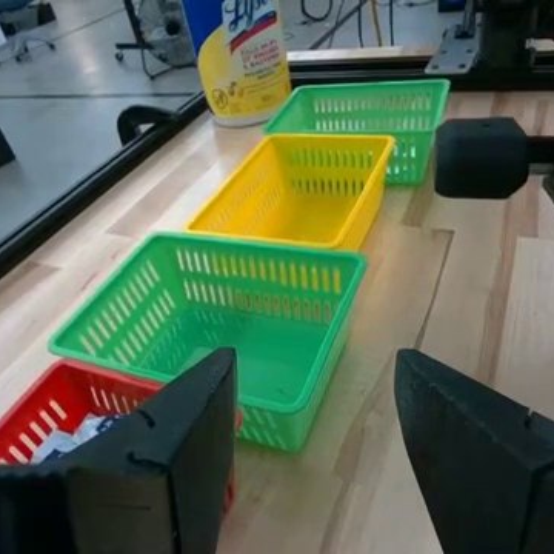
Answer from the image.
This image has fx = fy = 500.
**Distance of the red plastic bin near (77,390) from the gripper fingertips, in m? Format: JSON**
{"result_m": 0.193}

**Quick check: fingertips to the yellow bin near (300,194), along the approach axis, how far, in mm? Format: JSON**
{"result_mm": 350}

